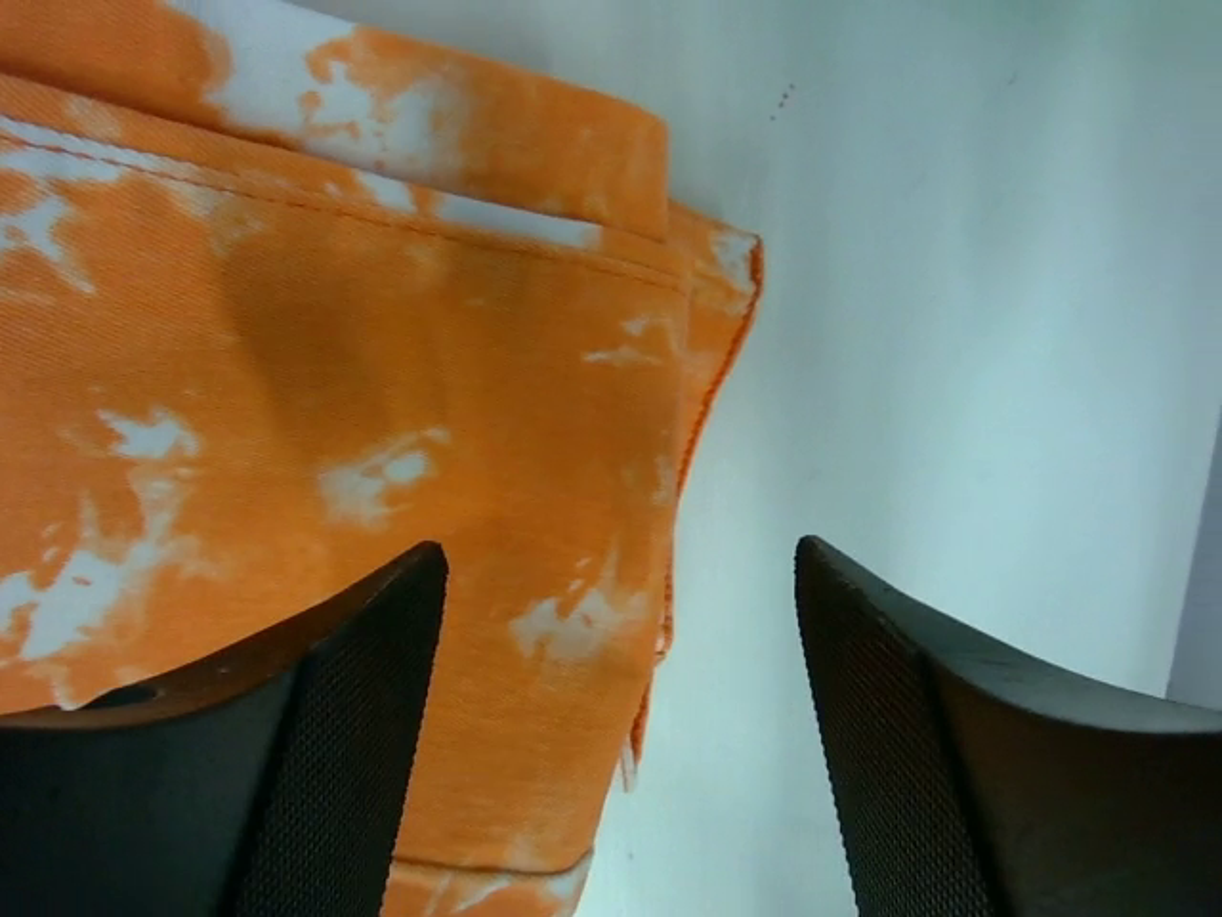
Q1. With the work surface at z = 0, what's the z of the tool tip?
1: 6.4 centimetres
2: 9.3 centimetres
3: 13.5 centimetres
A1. 2

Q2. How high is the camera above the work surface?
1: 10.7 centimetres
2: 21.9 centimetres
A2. 2

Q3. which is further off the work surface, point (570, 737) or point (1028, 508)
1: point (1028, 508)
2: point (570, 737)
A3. 2

